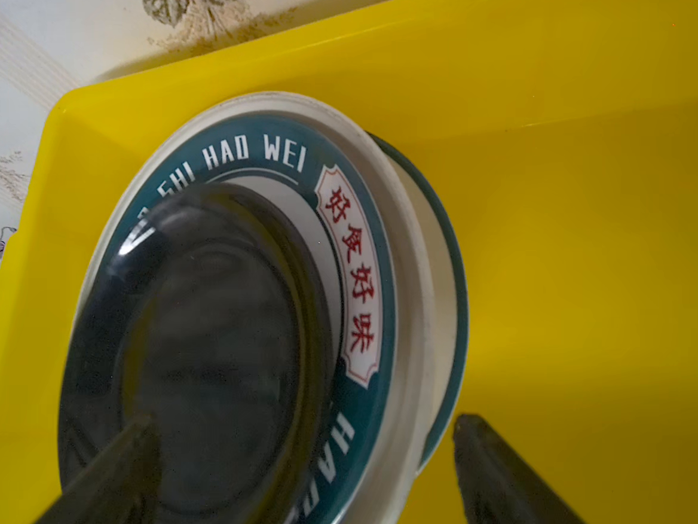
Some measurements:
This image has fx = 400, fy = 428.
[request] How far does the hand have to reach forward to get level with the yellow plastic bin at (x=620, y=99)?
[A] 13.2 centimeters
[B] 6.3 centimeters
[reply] [A]
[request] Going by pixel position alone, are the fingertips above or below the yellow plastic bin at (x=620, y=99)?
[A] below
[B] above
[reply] [A]
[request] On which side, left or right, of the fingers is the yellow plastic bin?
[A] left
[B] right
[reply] [B]
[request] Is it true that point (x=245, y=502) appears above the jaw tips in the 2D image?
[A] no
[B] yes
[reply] [A]
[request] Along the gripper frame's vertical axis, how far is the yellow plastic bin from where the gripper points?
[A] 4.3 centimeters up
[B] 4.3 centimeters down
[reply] [A]
